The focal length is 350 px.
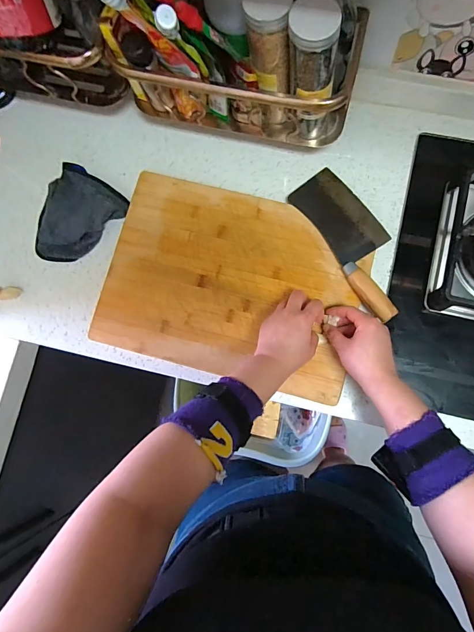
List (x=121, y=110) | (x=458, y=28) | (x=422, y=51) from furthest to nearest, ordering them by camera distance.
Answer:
1. (x=121, y=110)
2. (x=422, y=51)
3. (x=458, y=28)

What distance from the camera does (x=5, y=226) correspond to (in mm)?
668

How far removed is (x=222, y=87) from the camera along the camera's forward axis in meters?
0.473

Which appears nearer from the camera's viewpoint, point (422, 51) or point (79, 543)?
point (79, 543)

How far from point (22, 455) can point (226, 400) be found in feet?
1.689

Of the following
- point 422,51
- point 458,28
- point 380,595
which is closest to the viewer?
point 380,595

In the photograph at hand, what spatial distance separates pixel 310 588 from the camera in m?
0.352

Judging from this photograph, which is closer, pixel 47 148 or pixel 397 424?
pixel 397 424

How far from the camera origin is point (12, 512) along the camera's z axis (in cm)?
69.0

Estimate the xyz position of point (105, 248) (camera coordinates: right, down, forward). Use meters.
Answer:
(-0.217, -0.116, 0.639)

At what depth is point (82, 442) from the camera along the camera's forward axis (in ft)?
2.551

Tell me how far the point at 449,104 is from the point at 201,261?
490mm

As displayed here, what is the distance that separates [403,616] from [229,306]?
431 mm

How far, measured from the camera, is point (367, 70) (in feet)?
1.795

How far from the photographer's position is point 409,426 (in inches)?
14.14

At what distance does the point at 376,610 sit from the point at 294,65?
61.9 cm

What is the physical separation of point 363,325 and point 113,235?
0.450 meters

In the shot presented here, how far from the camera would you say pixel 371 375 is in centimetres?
40.7

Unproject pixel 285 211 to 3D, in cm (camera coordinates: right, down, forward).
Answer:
(8.8, -17.2, 56.7)

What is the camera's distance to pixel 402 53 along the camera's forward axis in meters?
0.509

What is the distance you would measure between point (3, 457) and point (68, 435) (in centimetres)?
11.5

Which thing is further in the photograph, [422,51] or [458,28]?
[422,51]

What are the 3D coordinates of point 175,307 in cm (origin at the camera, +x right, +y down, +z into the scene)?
(-9.1, -1.3, 57.7)
